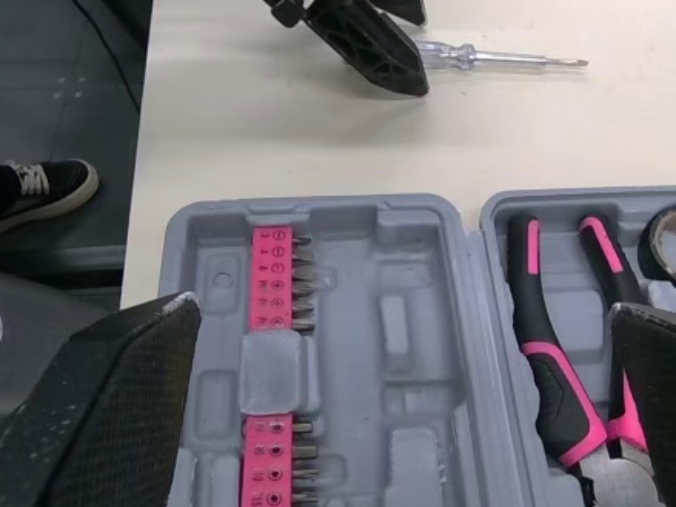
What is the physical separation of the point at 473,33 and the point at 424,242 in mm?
146

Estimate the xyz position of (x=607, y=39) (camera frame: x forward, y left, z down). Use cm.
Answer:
(32.7, -14.7, -11.7)

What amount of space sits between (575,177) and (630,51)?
99mm

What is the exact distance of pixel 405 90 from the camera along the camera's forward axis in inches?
12.06

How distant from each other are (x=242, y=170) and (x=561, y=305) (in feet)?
0.501

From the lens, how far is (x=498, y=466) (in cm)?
19.5

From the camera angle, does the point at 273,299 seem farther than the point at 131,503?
Yes

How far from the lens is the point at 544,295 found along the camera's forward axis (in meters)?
0.235

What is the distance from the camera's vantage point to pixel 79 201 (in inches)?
45.94

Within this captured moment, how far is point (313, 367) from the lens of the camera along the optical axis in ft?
0.717

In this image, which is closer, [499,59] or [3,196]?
[499,59]

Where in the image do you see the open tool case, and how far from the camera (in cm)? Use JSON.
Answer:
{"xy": [408, 503], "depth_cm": 19.2}

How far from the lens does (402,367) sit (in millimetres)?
222

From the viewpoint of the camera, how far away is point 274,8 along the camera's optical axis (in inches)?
10.99

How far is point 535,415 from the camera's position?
0.678ft

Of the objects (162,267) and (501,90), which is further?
(501,90)

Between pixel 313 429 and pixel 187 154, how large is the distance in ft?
0.483

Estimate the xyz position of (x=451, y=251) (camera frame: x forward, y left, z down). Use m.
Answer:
(0.236, -0.044, 0.000)
